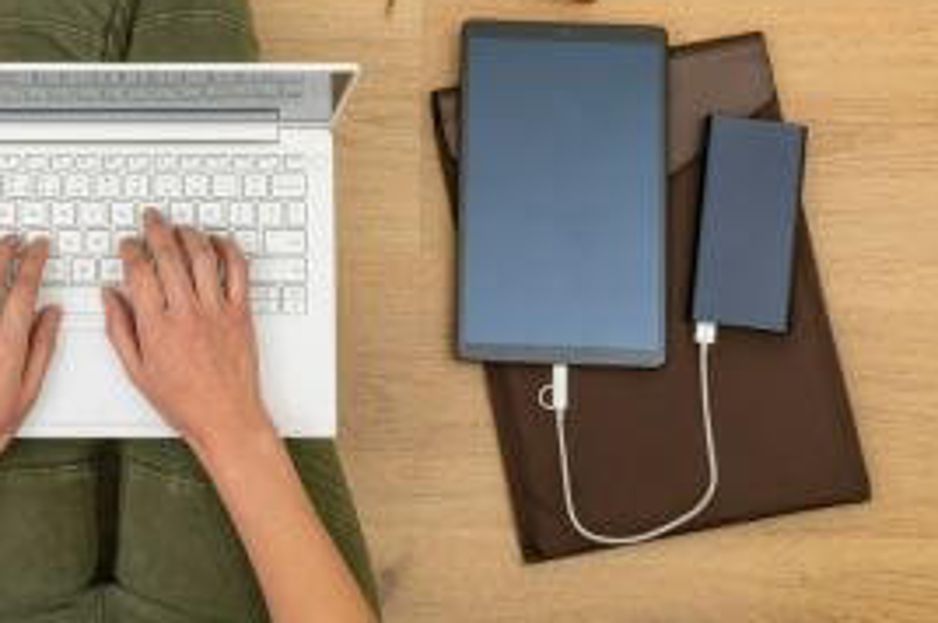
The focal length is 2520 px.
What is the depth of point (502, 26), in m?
1.78
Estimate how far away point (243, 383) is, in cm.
167.3
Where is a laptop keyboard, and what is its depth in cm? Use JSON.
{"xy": [103, 215], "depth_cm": 170.8}
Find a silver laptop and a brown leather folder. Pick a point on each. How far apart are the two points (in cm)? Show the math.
Silver laptop: pixel (99, 201), depth ≈ 170.8 cm
Brown leather folder: pixel (663, 407), depth ≈ 173.5 cm
Gap in the image plane ≈ 41.3 cm
Depth gap = 173.5 - 170.8 = 2.7 cm
Distance = √(gap in the image plane² + depth gap²) = √(41.3² + 2.7²) = 41.4 cm
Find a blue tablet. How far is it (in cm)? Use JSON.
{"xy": [561, 194], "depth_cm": 174.9}
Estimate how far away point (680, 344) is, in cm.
174.0
